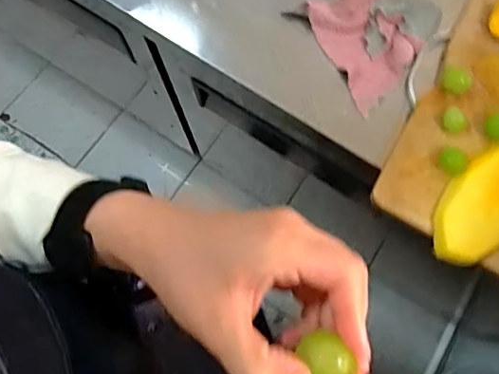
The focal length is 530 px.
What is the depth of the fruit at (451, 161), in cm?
55.3
